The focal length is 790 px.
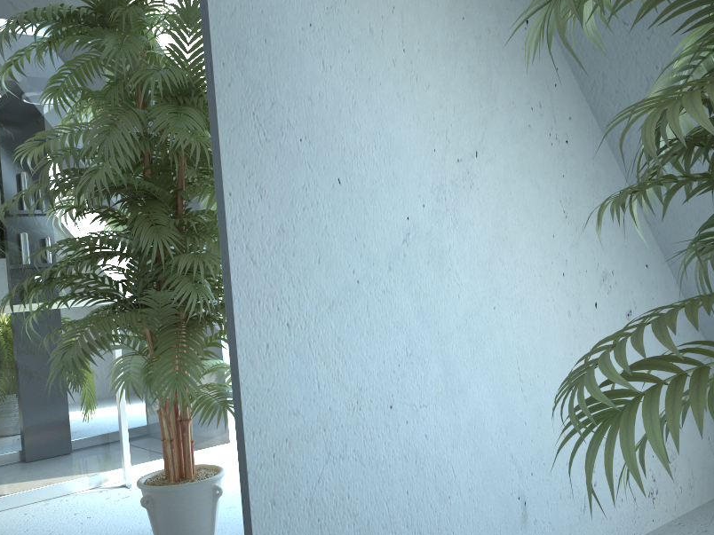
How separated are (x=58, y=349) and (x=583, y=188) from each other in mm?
1556

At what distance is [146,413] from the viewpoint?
4.70ft

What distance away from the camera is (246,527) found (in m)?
1.55

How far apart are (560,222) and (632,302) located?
0.42 metres

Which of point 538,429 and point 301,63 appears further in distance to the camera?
point 538,429

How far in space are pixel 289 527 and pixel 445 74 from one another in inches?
44.3

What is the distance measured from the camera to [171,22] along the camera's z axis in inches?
59.5

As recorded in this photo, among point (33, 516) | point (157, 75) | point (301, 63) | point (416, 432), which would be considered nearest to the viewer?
point (33, 516)

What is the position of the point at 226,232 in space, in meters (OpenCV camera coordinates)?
(-0.25, -0.07, 1.54)

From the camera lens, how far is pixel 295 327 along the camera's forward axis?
1.63 metres

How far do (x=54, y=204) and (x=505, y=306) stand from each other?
1159 millimetres

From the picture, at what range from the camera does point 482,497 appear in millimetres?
1951

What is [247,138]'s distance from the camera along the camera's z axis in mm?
1583

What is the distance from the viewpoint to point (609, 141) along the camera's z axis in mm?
2381

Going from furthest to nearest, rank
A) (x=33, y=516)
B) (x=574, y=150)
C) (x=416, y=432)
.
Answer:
(x=574, y=150), (x=416, y=432), (x=33, y=516)

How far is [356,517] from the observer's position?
66.9 inches

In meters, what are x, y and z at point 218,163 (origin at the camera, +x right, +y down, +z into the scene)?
(-0.27, -0.20, 1.55)

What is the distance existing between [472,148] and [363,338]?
1.97 ft

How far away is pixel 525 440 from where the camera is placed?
207cm

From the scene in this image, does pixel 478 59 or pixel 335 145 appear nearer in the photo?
pixel 335 145

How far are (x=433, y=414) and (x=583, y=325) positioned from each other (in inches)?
25.2

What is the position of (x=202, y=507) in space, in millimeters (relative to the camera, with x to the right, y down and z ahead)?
(-291, 454, 1492)

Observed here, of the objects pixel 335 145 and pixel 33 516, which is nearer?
pixel 33 516
